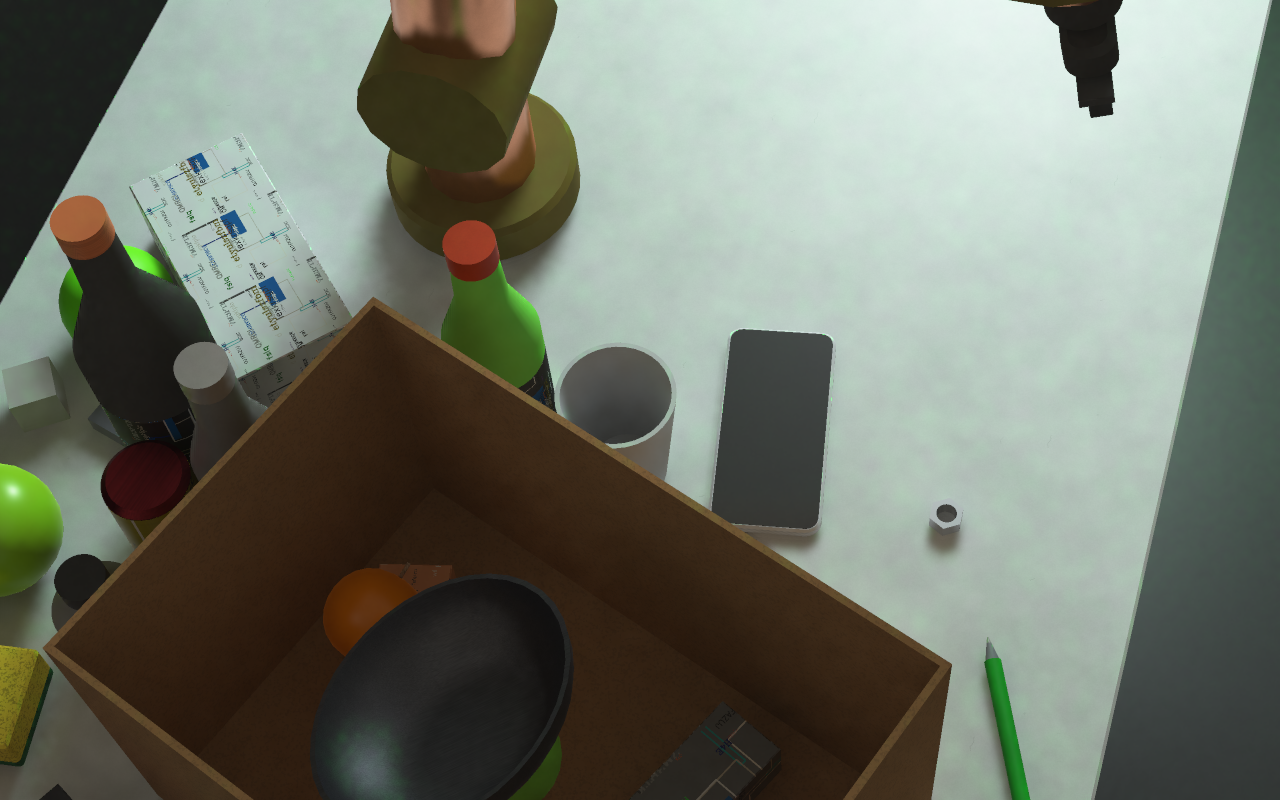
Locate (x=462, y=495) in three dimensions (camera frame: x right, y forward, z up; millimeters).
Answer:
(-112, 1315, -60)

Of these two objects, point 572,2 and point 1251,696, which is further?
point 1251,696

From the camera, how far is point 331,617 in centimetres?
120.4

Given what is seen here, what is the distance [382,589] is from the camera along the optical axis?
1201 mm

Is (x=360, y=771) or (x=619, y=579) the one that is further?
(x=619, y=579)

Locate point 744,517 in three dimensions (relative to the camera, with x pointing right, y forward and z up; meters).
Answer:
(0.066, 1.311, -0.074)

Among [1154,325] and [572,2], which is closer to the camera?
[1154,325]

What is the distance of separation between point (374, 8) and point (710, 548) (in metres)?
0.629

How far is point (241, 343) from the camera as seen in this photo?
133.7 cm

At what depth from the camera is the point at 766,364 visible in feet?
4.484

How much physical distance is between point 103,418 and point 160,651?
0.266 meters

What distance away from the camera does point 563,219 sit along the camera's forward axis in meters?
1.437

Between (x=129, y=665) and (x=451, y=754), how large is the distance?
7.50 inches

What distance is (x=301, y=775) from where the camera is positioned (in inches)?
49.20

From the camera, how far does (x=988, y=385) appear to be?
1357mm

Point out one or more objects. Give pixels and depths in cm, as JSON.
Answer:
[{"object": "bowl", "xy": [447, 696], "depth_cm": 111.7}, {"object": "phone", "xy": [773, 431], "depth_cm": 134.1}]

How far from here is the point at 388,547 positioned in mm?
1323

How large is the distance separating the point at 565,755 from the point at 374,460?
0.211 metres
